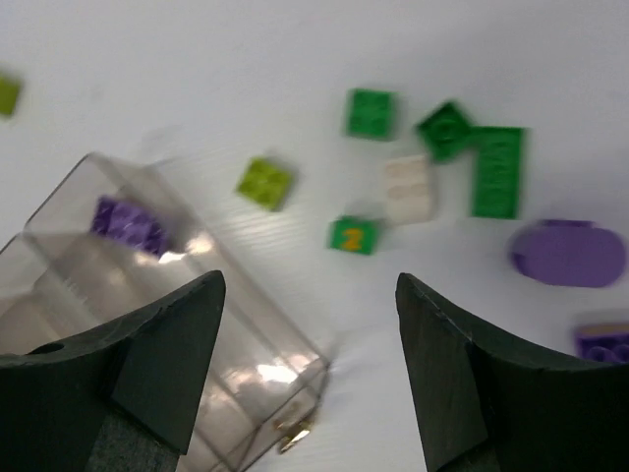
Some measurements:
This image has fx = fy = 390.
Would nudging the purple lego seen at (x=123, y=221) leftward in the camera's view give it more room from the long green brick seen at (x=501, y=145)?
A: yes
B: no
A
In a horizontally flipped copy of this photo, which side would the purple lego seen at (x=123, y=221) be on compared with the long green brick seen at (x=501, y=145), left or right?
A: left
B: right
B
